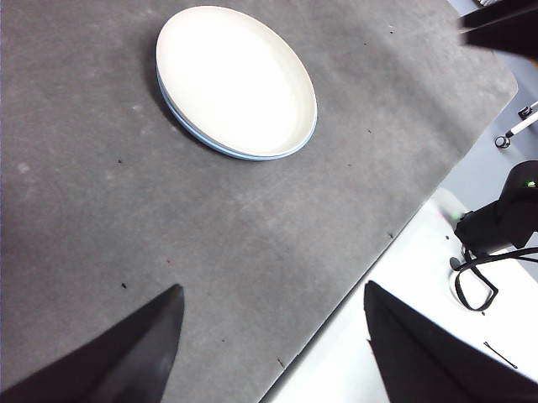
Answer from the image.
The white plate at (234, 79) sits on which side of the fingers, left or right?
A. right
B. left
B
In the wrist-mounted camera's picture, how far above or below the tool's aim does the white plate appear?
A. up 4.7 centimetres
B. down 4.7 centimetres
A
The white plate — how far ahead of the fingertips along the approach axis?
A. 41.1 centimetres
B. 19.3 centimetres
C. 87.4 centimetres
A
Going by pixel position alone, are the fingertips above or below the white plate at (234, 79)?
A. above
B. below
B
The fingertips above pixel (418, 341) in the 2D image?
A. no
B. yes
B
